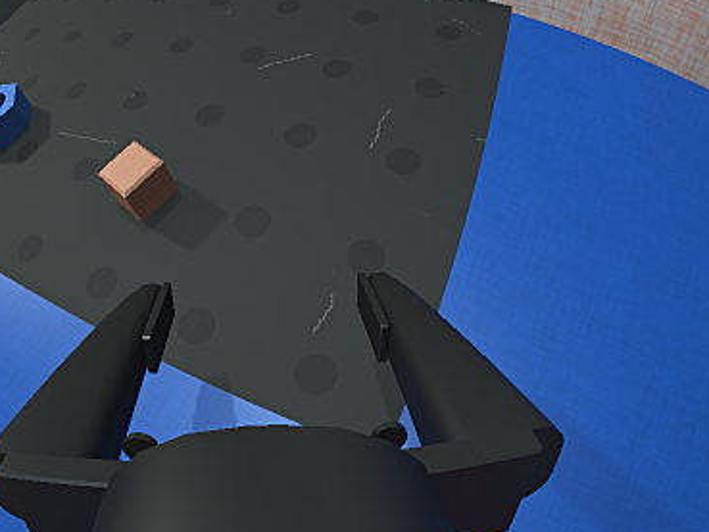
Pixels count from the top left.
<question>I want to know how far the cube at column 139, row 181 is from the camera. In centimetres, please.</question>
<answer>19</answer>
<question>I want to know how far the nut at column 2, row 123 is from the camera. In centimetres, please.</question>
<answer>22</answer>
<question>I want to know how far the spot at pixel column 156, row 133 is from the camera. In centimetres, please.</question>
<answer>23</answer>
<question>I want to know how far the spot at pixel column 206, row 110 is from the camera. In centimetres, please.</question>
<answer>24</answer>
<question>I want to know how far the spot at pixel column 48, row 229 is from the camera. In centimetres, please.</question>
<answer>21</answer>
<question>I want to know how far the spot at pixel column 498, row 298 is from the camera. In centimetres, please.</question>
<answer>19</answer>
